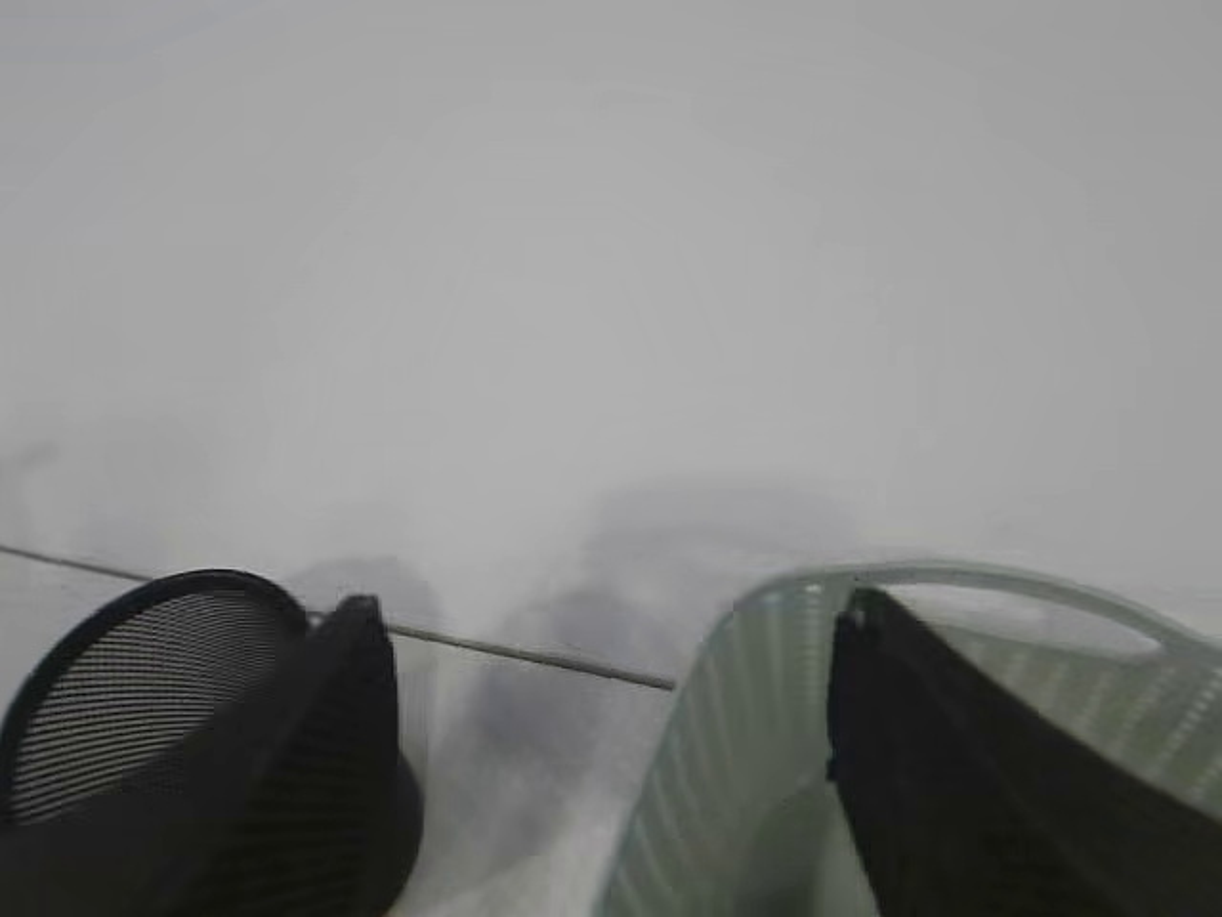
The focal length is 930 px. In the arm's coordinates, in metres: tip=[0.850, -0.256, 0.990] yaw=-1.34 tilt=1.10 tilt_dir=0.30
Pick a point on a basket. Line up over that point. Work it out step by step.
Basket: pixel (764, 709)
Going straight down, the gripper lands at: (679, 888)
Error right in the image ≈ 0.028 m
Error up in the image ≈ 0.048 m
Image right, in the arm's axes = (cos(yaw), sin(yaw)) = (cos(-1.34), sin(-1.34)) = (0.229, -0.973)
Image up, in the arm's axes = (-sin(yaw), cos(yaw)) = (0.973, 0.229)
Move = error right × image right + error up × image up = 0.028 × (0.229, -0.973) + 0.048 × (0.973, 0.229) = (0.053, -0.016) m
Goal = tip + move = (0.850, -0.256) + (0.053, -0.016) = (0.903, -0.272) m
Distance to move = √(0.053² + (-0.016)²) = 0.055 m
Already lined up (within 0.02 m)? 0.055 ≥ 0.02, so no
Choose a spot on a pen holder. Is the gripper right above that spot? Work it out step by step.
Pen holder: pixel (134, 709)
Going straight down, the gripper lands at: (679, 888)
Error right in the image ≈ -0.157 m
Error up in the image ≈ 0.052 m
Image right, in the arm's axes = (cos(yaw), sin(yaw)) = (cos(-1.34), sin(-1.34)) = (0.229, -0.973)
Image up, in the arm's axes = (-sin(yaw), cos(yaw)) = (0.973, 0.229)
Move = error right × image right + error up × image up = -0.157 × (0.229, -0.973) + 0.052 × (0.973, 0.229) = (0.015, 0.165) m
Goal = tip + move = (0.850, -0.256) + (0.015, 0.165) = (0.865, -0.091) m
Distance to move = √(0.015² + 0.165²) = 0.166 m
Lined up (within 0.02 m)? 0.166 ≥ 0.02, so no
